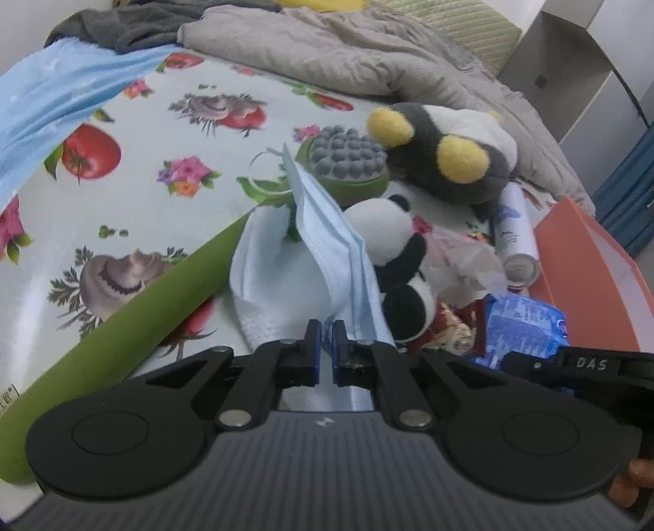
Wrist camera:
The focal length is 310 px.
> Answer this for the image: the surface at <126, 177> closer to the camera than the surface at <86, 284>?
No
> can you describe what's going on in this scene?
a black gripper is reaching over a surface with a white cover printed with tomatoes and flowers. a cluttered pile of household items and stuffed toys sits in front of it, with rumpled grey bedding behind. there's pale cabinetry and a bit of blue curtain off to the right.
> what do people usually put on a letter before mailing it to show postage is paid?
a stamp
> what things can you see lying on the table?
face mask, green tube, bristly brush, plush toys, spray can, blue packet, orange box
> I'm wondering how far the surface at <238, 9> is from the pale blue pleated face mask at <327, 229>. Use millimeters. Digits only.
742
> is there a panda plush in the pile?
yes, there's a black and white panda plush in the pile.
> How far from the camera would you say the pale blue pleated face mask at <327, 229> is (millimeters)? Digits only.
171
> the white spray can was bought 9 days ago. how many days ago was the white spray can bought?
it was bought 9 days ago.
